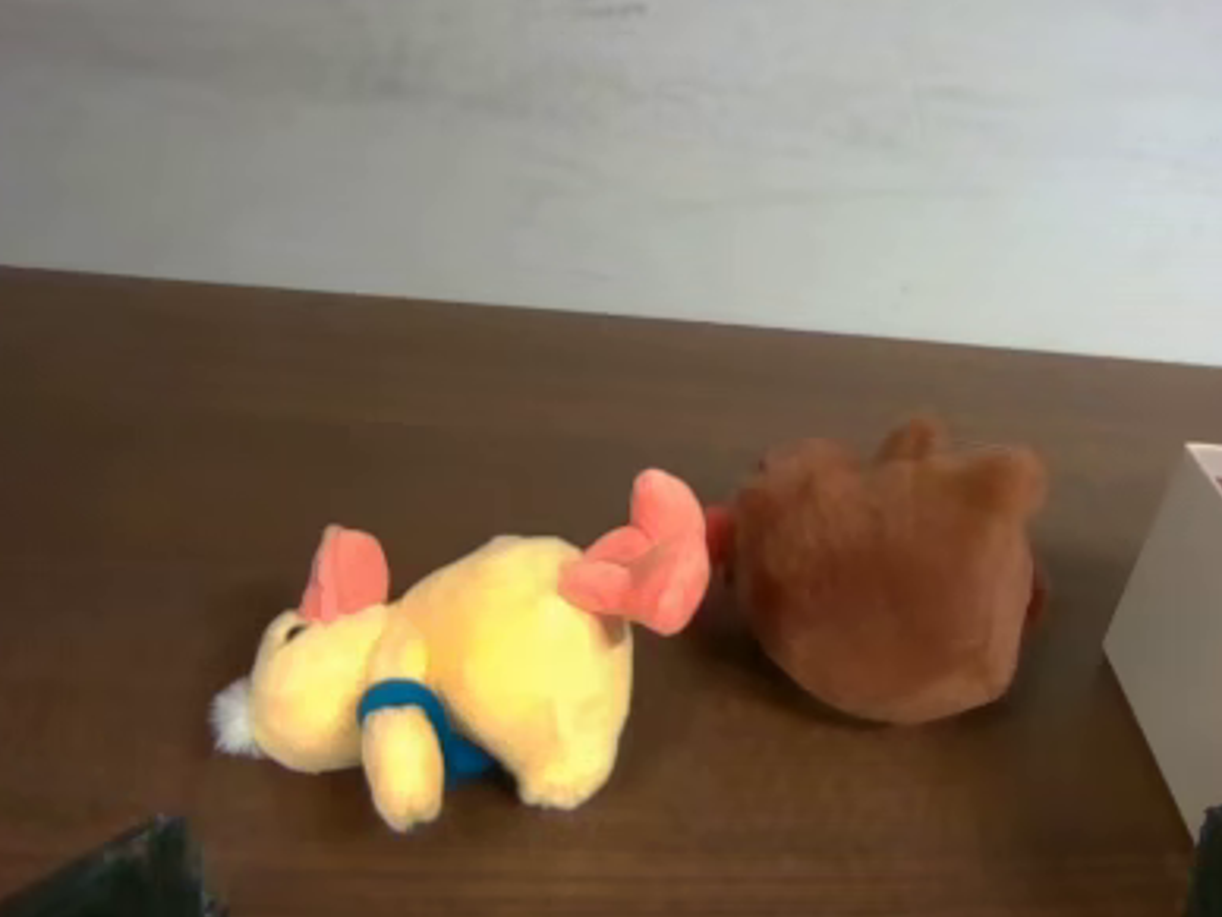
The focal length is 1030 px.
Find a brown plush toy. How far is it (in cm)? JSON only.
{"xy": [873, 549], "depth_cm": 32.8}
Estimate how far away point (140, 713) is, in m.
0.325
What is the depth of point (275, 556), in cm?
39.8
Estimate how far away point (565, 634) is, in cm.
29.0
